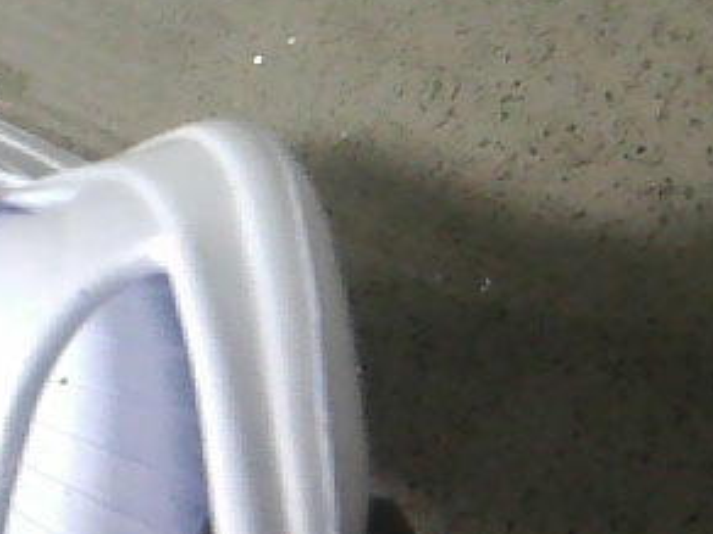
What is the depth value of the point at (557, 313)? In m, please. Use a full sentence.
Looking through the camera, the point at (557, 313) is about 0.336 meters away.
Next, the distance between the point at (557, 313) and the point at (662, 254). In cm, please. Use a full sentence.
A string stretched from the point at (557, 313) to the point at (662, 254) would measure 3.6 centimeters.
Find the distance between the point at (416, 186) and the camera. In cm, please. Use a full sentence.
In camera coordinates, the point at (416, 186) has a depth of 41.3 centimeters.
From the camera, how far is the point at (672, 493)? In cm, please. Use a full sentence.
The z-distance from the camera to the point at (672, 493) is 28.5 centimeters.
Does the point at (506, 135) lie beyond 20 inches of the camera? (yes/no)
no
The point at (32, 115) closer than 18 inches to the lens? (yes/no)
no
